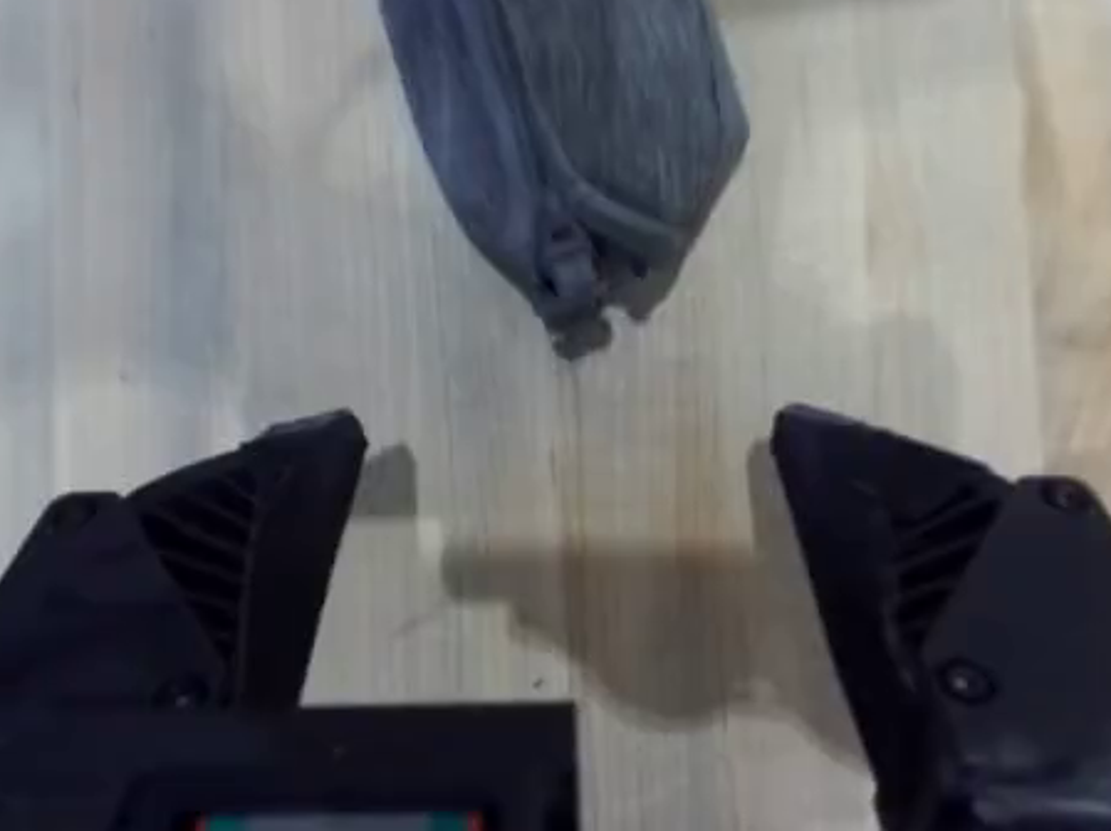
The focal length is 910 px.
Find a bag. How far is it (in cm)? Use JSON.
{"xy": [560, 53], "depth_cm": 18.9}
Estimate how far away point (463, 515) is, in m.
0.26
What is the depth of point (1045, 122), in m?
0.26
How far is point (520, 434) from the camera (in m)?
0.26
